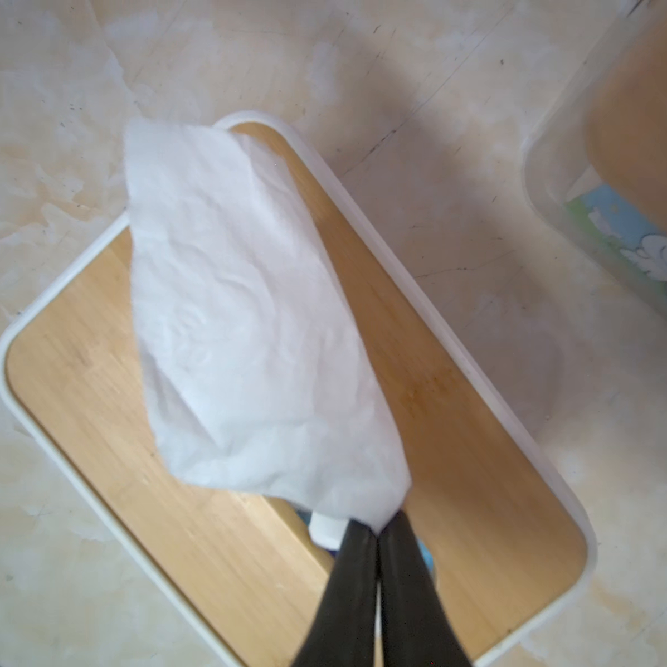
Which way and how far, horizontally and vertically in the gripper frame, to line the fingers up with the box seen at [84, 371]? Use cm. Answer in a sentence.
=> To center the box seen at [84, 371] on the tool axis, the gripper moves 9.0 centimeters to the left and 2.5 centimeters up.
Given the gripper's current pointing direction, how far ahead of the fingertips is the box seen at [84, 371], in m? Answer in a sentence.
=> In the pointing direction, the distance still to close between the jaws and the box seen at [84, 371] is 0.034 meters.
